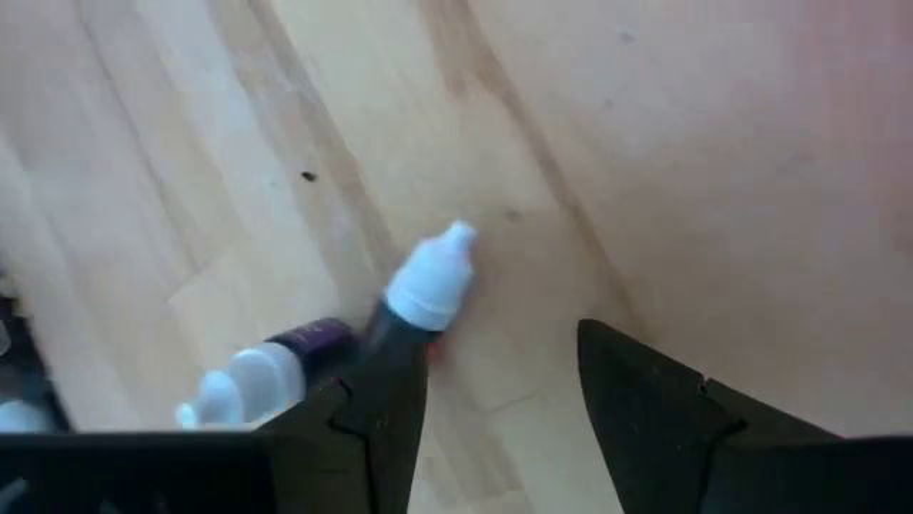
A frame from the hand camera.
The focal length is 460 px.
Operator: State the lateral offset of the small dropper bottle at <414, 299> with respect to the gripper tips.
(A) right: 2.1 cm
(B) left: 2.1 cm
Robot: (B)
